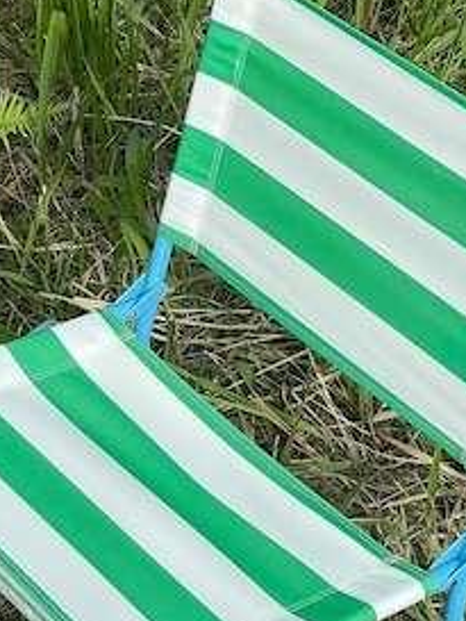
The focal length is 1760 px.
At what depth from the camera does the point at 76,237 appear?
102 inches

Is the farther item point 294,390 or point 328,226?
point 294,390

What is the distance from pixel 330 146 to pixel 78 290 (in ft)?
2.37

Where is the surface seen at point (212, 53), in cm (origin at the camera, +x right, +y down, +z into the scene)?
(-2, -29, 200)

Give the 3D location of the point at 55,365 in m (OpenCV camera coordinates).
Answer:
(-0.21, 0.06, 2.04)

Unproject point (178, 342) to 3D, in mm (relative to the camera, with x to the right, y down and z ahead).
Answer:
(-79, 46, 2540)

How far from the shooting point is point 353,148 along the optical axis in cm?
191

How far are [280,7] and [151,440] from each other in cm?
50

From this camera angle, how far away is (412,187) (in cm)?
186

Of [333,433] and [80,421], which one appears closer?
[80,421]

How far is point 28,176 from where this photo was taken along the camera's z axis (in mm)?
2672

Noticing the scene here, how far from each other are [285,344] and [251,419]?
0.15 m

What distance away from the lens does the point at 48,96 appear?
2581 millimetres

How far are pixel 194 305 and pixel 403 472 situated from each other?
1.30ft

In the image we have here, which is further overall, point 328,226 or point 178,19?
point 178,19

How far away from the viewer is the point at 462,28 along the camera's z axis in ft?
8.94

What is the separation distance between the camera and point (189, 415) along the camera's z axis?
6.65 feet

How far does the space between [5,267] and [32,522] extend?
2.60ft

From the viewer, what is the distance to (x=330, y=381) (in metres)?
2.53

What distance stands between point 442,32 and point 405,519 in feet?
2.73

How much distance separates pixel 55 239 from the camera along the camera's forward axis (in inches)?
103
